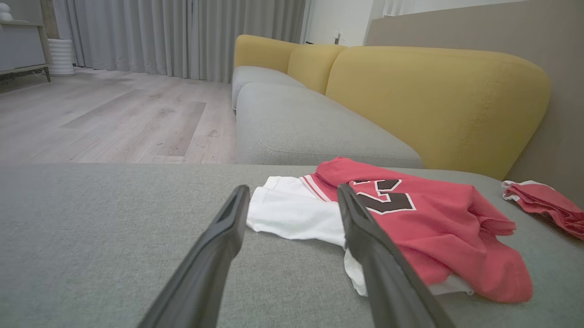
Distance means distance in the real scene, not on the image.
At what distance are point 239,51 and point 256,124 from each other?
2143 mm

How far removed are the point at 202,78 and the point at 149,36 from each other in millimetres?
787

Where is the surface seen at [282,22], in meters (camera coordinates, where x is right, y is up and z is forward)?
(-0.132, 2.135, 3.091)

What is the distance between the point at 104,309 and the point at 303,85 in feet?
5.956

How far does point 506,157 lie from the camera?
701mm

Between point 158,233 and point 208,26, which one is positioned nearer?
point 158,233

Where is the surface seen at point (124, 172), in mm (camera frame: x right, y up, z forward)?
(-237, 1, 312)

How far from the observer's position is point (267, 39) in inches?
96.67

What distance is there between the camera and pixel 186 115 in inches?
66.91

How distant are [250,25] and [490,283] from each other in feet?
11.912

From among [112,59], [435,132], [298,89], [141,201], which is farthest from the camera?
[112,59]

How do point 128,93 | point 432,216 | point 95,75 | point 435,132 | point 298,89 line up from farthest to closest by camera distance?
point 95,75 → point 128,93 → point 298,89 → point 435,132 → point 432,216

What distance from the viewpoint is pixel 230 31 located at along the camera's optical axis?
3002mm

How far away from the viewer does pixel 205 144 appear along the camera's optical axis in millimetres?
1300

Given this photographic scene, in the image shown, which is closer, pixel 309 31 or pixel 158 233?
pixel 158 233

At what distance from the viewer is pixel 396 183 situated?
0.812ft

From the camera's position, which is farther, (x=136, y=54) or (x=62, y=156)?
(x=136, y=54)

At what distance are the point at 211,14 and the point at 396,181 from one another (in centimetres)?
354.8

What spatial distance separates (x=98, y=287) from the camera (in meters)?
0.159

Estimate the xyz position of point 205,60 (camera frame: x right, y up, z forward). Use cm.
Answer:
(-121.4, 159.5, 309.7)

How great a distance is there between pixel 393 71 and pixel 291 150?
2.224 ft

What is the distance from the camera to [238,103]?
49.51 inches

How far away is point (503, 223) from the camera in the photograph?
21.9 centimetres
